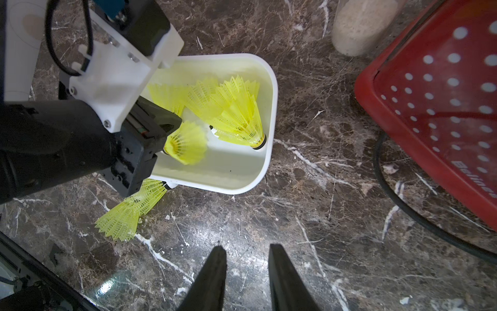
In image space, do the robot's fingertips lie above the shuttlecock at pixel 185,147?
no
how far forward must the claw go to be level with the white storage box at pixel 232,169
177mm
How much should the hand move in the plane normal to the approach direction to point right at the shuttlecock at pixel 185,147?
left by 103mm, then down by 28mm
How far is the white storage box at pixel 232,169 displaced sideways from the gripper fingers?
left by 27mm
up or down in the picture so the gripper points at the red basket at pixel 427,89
up
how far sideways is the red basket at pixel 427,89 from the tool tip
right by 139mm
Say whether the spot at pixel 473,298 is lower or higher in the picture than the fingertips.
lower
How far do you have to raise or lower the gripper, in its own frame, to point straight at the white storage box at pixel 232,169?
down by 56mm
